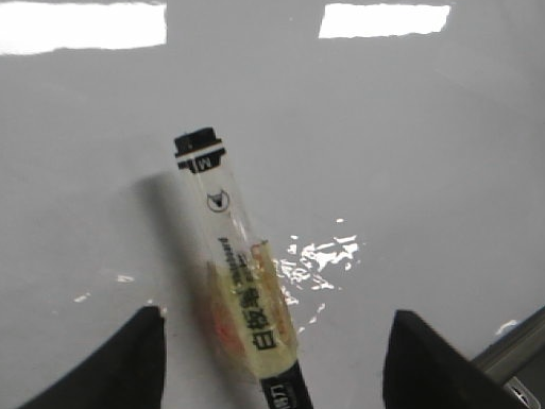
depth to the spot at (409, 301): 23.6 cm
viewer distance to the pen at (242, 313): 15.7 cm
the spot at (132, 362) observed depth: 8.9 cm
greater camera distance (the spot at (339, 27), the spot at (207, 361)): The spot at (339, 27)
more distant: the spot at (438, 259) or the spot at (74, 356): The spot at (438, 259)
